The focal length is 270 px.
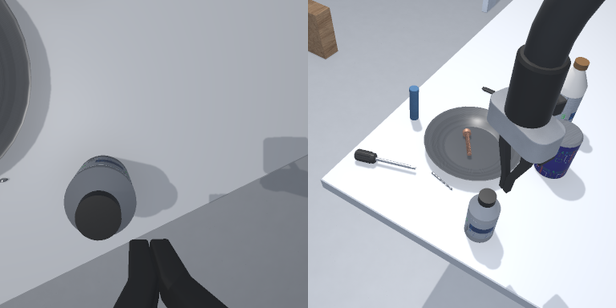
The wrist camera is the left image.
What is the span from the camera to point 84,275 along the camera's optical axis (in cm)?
106.7

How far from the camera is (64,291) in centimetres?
106.1

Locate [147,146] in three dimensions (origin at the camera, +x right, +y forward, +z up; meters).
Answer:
(-0.008, 0.284, 0.007)

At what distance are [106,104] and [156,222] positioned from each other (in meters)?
0.136

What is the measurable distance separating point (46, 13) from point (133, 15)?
0.273ft

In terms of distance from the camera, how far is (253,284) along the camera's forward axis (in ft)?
3.892

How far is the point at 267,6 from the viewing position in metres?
0.289

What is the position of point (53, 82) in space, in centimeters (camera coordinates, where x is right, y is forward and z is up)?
(-10.1, 26.2, 7.1)

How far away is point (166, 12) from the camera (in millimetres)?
273

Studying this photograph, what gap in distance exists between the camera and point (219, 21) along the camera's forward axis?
0.928 feet

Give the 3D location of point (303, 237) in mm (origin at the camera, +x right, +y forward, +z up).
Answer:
(594, 1196, -341)

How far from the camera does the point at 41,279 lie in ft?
0.921

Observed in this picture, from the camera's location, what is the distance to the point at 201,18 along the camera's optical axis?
0.917ft

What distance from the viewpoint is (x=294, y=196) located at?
117.0 centimetres
